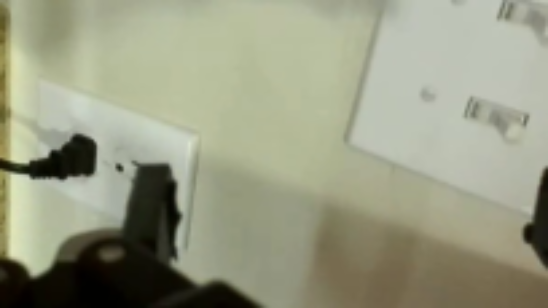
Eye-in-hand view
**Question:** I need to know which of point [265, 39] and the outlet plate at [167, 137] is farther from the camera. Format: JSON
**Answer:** {"answer": "outlet plate at [167, 137]"}

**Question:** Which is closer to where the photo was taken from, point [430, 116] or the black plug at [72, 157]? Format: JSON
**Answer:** {"answer": "point [430, 116]"}

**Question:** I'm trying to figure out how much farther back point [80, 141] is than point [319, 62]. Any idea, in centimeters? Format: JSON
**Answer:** {"answer_cm": 9.0}

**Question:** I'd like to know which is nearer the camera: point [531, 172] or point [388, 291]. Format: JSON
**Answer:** {"answer": "point [531, 172]"}

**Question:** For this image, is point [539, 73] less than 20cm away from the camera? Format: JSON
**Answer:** {"answer": false}

